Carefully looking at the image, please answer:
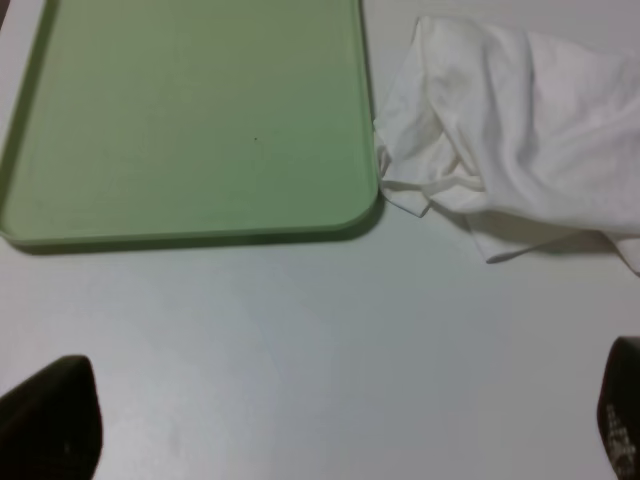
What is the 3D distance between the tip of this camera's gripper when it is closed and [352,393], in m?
0.207

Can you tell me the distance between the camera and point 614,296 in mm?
356

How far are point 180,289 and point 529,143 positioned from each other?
22.5 centimetres

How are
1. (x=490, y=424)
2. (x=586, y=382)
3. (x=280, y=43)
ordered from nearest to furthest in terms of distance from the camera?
(x=586, y=382)
(x=490, y=424)
(x=280, y=43)

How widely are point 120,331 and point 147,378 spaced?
0.802 ft

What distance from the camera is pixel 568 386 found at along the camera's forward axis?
0.107 metres

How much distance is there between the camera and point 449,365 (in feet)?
1.092

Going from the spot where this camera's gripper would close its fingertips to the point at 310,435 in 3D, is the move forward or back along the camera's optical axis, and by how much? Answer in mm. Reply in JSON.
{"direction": "forward", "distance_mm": 189}

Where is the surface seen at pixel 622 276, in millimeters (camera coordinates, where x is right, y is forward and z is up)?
(176, 363, -19)

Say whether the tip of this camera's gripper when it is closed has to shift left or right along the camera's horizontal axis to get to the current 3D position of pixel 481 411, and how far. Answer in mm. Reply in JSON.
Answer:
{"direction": "right", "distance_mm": 79}

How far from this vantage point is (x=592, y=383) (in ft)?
0.334

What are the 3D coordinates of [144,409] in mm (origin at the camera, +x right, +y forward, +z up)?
(-33, 110, -30)

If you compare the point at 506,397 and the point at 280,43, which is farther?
the point at 280,43

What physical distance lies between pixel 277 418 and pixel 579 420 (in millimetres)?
232

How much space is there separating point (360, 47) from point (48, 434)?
1.315ft

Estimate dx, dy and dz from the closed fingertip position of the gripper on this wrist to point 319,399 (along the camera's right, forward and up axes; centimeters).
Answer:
(-0.6, 19.9, -5.2)

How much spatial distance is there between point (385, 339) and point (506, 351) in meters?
0.067

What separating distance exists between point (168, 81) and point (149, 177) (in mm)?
81

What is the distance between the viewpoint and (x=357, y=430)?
0.314 metres

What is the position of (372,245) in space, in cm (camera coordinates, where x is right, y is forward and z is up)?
(2.9, 37.1, -0.1)

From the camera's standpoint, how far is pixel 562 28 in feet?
1.504

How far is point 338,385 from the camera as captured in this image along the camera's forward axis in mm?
327

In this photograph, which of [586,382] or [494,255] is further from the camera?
[494,255]

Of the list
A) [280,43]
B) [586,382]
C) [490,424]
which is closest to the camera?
[586,382]

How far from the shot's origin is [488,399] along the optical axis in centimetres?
32.3

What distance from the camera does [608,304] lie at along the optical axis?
35.3 centimetres
